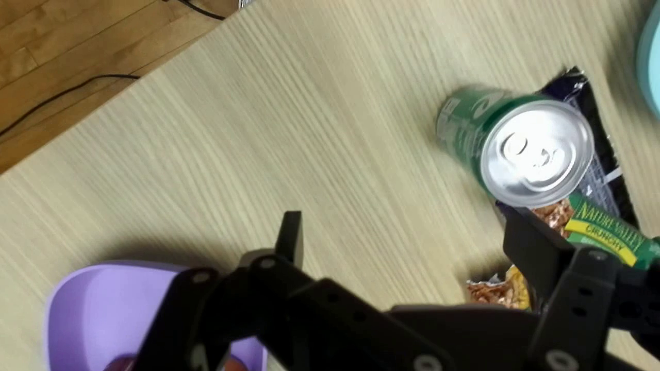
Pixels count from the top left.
> How broad is the green can near column 516, row 135?
55 mm
> How much distance separates the camera from the green can near column 516, row 135?
185 mm
